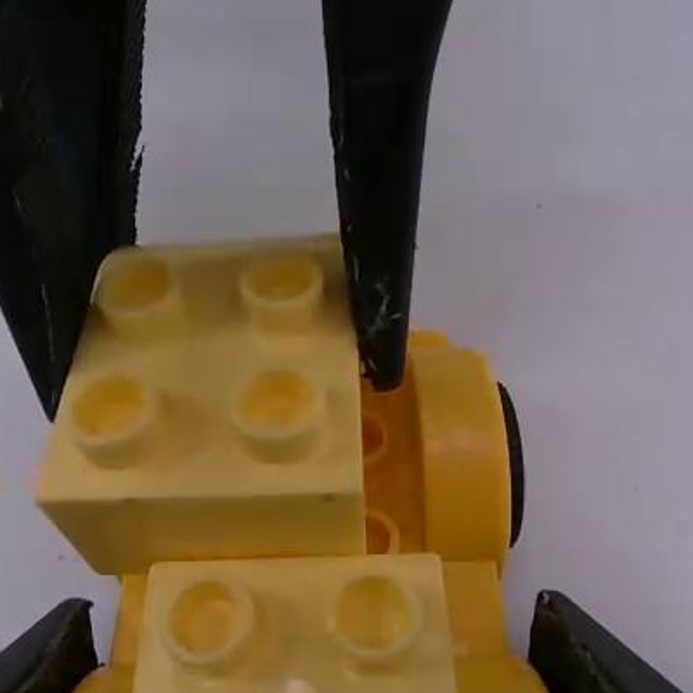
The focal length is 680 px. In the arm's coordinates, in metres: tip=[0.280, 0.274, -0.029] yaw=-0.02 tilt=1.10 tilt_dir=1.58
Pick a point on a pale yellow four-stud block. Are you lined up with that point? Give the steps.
Pale yellow four-stud block: pixel (189, 423)
Spot straight below the gripper: (315, 638)
Error right in the picture: about -0.010 m
Error up in the picture: about 0.011 m
Picture right, in the arm's axes = (cos(yaw), sin(yaw)) = (cos(-0.02), sin(-0.02)) = (1.000, -0.020)
Picture up, in the arm's axes = (-sin(yaw), cos(yaw)) = (0.020, 1.000)
Move = error right * picture right + error up * picture up = -0.010 * (1.000, -0.020) + 0.011 * (0.020, 1.000) = (-0.010, 0.011) m
Target = tip + move = (0.280, 0.274) + (-0.010, 0.011) = (0.270, 0.285) m
Length of the move = sqrt((-0.010)^2 + 0.011^2) = 0.015 m
Lined up (within 0.02 m)? 0.015 < 0.02, so yes
